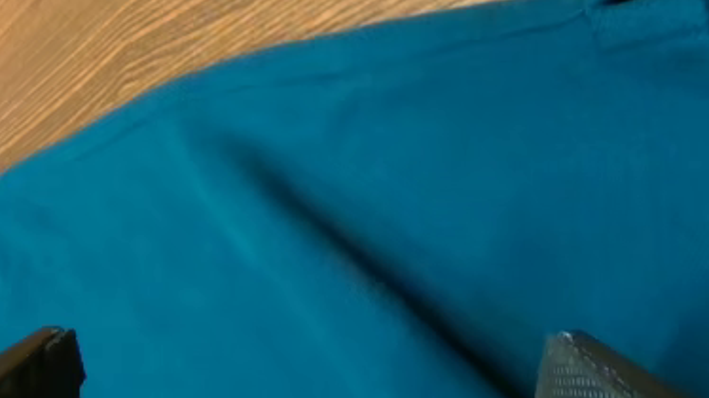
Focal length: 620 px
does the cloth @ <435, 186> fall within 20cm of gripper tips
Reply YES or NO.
YES
